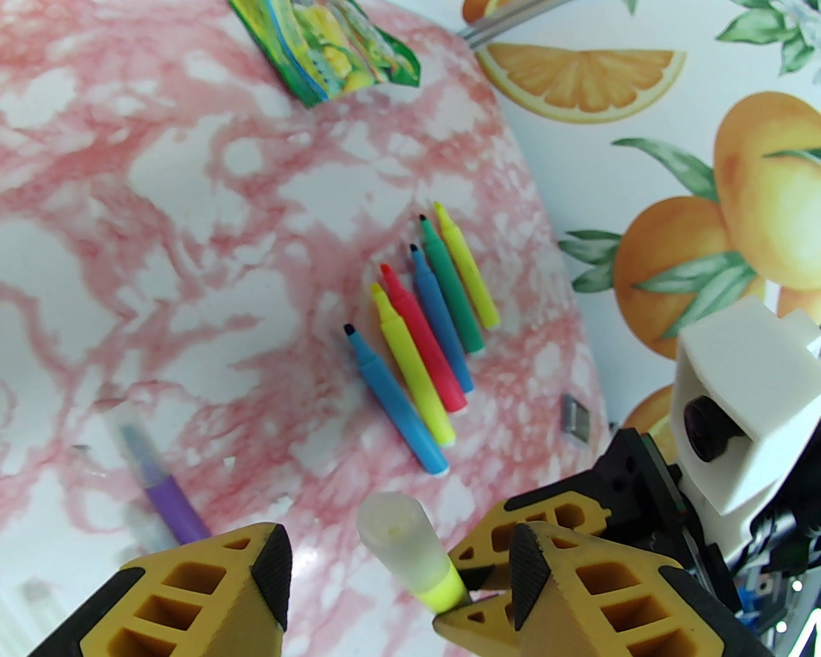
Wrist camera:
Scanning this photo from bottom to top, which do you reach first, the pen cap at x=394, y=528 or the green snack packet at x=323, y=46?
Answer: The pen cap
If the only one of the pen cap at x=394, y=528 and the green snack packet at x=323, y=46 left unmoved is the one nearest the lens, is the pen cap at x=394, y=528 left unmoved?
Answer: Yes
